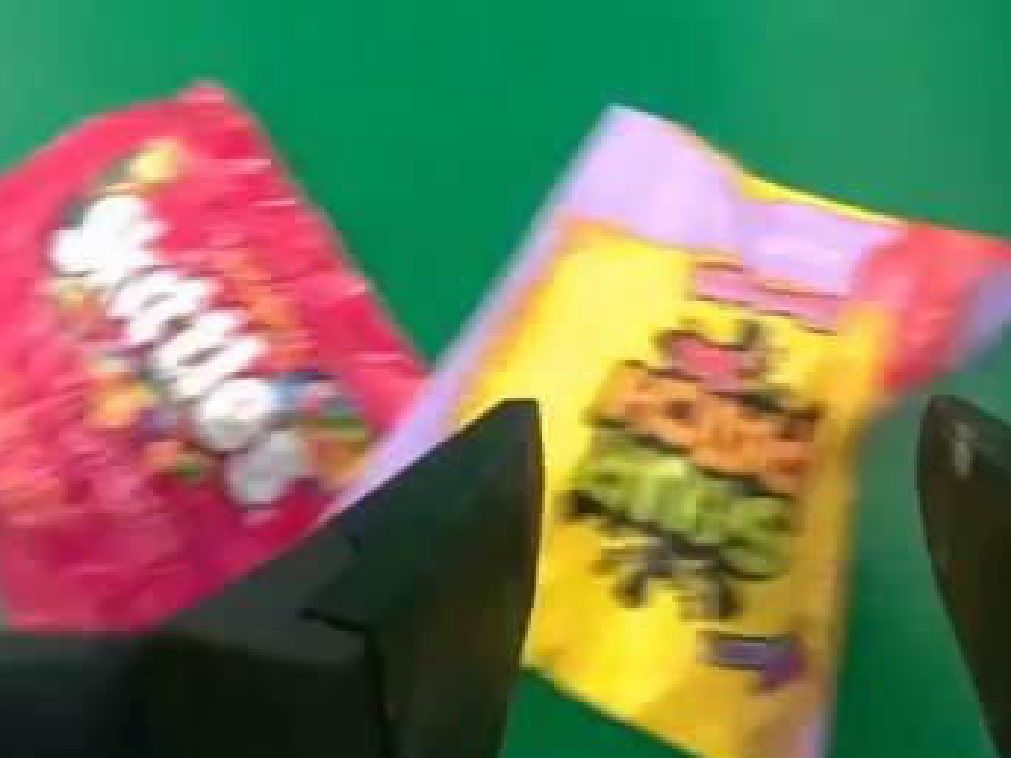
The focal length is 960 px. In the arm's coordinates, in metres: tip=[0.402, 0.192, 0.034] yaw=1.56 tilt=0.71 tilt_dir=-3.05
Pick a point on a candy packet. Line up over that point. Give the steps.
Candy packet: pixel (717, 314)
Going straight down, the gripper lands at: (738, 479)
Gap right in the image ~ -0.002 m
Gap up in the image ~ 0.024 m
Image right, in the arm's axes = (cos(yaw), sin(yaw)) = (cos(1.56), sin(1.56)) = (0.011, 1.000)
Image up, in the arm's axes = (-sin(yaw), cos(yaw)) = (-1.000, 0.011)
Move = gap right * image right + gap up * image up = -0.002 * (0.011, 1.000) + 0.024 * (-1.000, 0.011) = (-0.024, -0.002) m
Goal = tip + move = (0.402, 0.192) + (-0.024, -0.002) = (0.378, 0.190) m
Length of the move = sqrt((-0.024)**2 + (-0.002)**2) = 0.024 m
Lined up before the move (within 0.02 m)? 0.024 >= 0.02, so no
